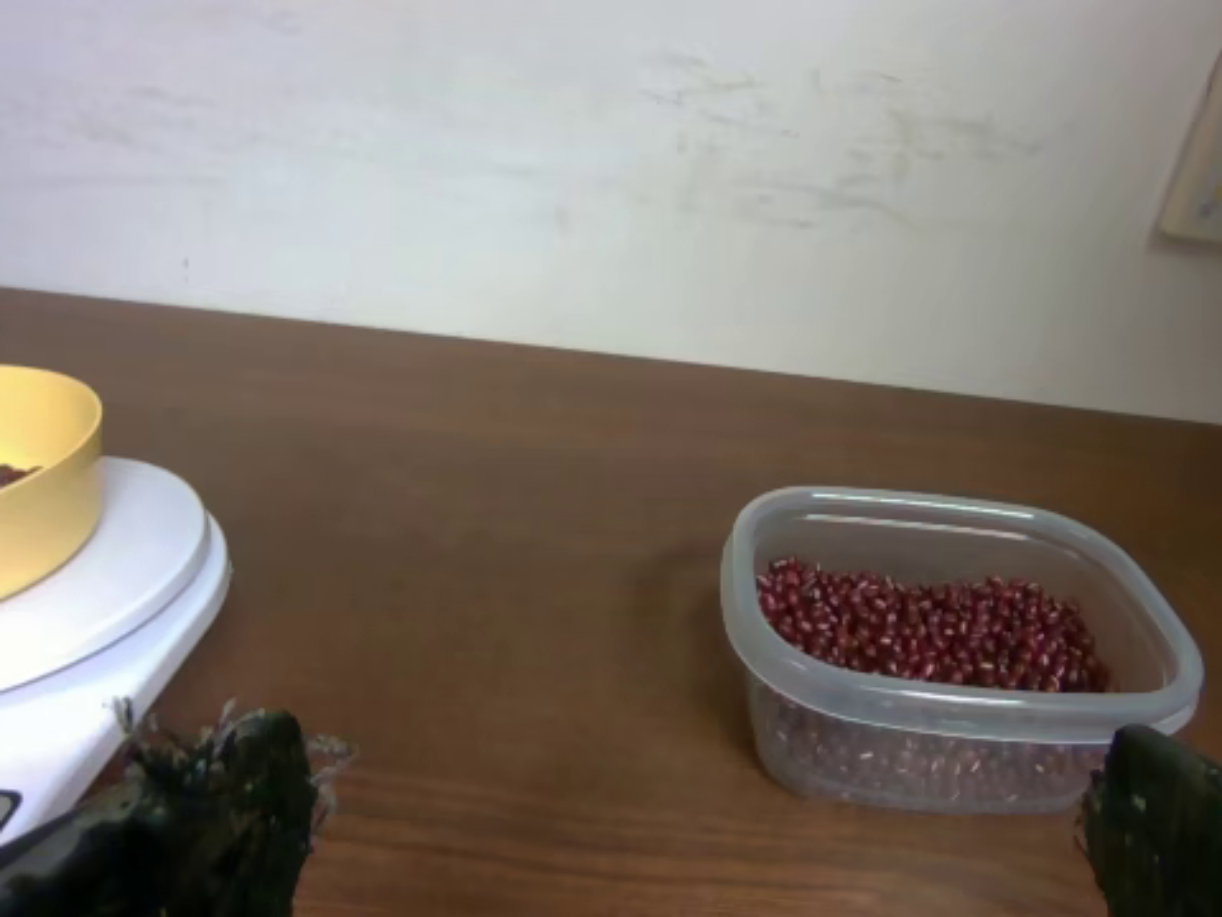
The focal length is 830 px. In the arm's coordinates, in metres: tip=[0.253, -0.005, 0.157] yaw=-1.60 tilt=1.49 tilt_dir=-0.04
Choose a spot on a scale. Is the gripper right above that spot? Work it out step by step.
Scale: pixel (19, 671)
Going straight down, the gripper lands: below the image
Error right in the image: about -0.209 m
Error up in the image: about 0.128 m
Image right, in the arm's axes = (cos(yaw), sin(yaw)) = (cos(-1.60), sin(-1.60)) = (-0.029, -1.000)
Image up, in the arm's axes = (-sin(yaw), cos(yaw)) = (1.000, -0.029)
Move = error right * image right + error up * image up = -0.209 * (-0.029, -1.000) + 0.128 * (1.000, -0.029) = (0.134, 0.205) m
New position = tip + move = (0.253, -0.005) + (0.134, 0.205) = (0.387, 0.200) m
Distance to move = sqrt(0.134^2 + 0.205^2) = 0.245 m
Lined up (within 0.02 m)? 0.245 >= 0.02, so no
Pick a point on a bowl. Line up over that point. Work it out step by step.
Bowl: pixel (874, 739)
Going straight down, the gripper lands: below the image
Error right in the image: about 0.065 m
Error up in the image: about 0.120 m
Image right, in the arm's axes = (cos(yaw), sin(yaw)) = (cos(-1.60), sin(-1.60)) = (-0.029, -1.000)
Image up, in the arm's axes = (-sin(yaw), cos(yaw)) = (1.000, -0.029)
Move = error right * image right + error up * image up = 0.065 * (-0.029, -1.000) + 0.120 * (1.000, -0.029) = (0.118, -0.068) m
New position = tip + move = (0.253, -0.005) + (0.118, -0.068) = (0.371, -0.073) m
Distance to move = sqrt(0.118^2 + (-0.068)^2) = 0.136 m
Lined up before the move (within 0.02 m)? 0.136 >= 0.02, so no
